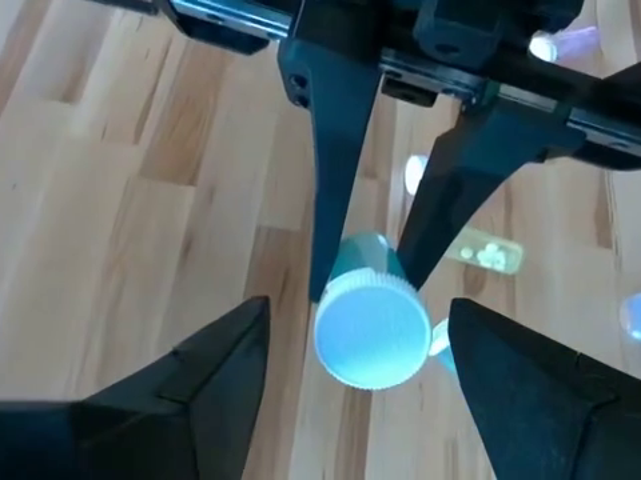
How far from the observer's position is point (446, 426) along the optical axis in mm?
258

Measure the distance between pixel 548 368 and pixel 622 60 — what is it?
43.1 centimetres

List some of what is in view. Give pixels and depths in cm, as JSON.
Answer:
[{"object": "white cap", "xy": [369, 331], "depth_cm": 9.6}]

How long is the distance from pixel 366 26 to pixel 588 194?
0.291 m

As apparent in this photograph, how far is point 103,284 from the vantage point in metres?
0.257

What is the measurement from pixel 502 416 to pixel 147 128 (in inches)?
11.16

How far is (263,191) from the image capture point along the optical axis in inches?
11.48

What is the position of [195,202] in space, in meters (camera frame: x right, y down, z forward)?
(-0.081, -0.025, 0.282)

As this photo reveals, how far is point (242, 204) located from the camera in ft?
0.940

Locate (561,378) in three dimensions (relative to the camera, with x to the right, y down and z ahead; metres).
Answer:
(0.037, 0.021, 0.065)

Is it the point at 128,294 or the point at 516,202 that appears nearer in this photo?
the point at 128,294

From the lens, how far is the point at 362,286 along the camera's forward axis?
0.310 feet

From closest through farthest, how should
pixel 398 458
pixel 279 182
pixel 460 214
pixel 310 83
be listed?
pixel 310 83 → pixel 460 214 → pixel 398 458 → pixel 279 182

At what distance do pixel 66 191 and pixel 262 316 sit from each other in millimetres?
236

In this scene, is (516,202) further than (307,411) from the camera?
Yes

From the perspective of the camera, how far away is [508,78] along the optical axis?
0.415ft

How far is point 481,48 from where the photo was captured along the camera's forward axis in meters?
0.111

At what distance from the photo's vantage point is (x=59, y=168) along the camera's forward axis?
276 millimetres
